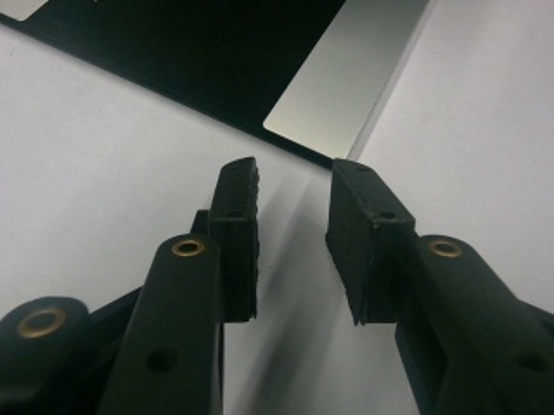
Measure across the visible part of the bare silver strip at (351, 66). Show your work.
Actual size ≈ 3.4 cm
Opposite edges: (317, 43), (388, 92)
Size in the image = sqrt((388 - 317)^2 + (92 - 43)^2) = 86 px
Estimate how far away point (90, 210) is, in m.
0.111
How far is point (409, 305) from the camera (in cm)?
7.2
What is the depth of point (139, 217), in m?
0.111
